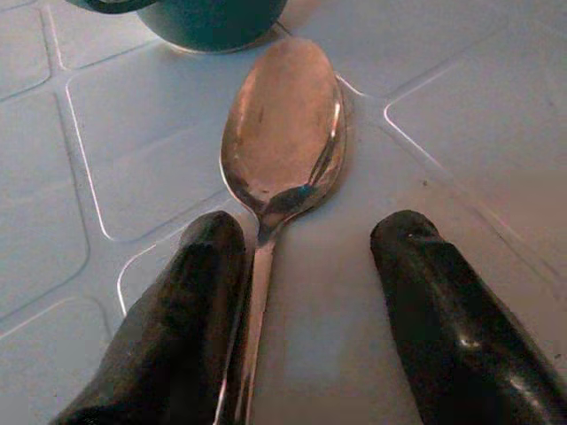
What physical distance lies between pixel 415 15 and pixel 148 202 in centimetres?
14.3

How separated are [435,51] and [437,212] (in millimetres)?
80

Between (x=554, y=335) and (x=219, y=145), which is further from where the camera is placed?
(x=219, y=145)

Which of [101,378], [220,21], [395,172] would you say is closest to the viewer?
[101,378]

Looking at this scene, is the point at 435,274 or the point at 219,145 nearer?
the point at 435,274

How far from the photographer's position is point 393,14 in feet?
0.542

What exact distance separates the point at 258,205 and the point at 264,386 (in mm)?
50

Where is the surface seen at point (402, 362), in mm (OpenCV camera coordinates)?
(27, 36, 81)

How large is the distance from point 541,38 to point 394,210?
110mm

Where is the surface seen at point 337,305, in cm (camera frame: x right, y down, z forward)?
(1.5, 2.6, 9.5)

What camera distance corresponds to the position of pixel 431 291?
0.067 metres

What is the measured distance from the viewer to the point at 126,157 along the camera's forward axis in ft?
0.424

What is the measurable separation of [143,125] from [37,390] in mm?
92

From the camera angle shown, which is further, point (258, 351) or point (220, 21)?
point (220, 21)

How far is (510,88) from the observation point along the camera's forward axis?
13.5cm

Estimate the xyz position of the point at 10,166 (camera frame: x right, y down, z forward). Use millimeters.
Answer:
(-101, -15, 133)

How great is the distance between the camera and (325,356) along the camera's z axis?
0.285ft

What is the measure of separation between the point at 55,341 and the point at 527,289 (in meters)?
0.127

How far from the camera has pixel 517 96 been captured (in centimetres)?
13.3

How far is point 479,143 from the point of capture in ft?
0.403

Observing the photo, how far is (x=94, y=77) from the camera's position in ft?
0.524

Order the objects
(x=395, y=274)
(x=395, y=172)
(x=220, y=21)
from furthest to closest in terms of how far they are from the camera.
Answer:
(x=220, y=21), (x=395, y=172), (x=395, y=274)

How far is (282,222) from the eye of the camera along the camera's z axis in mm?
108
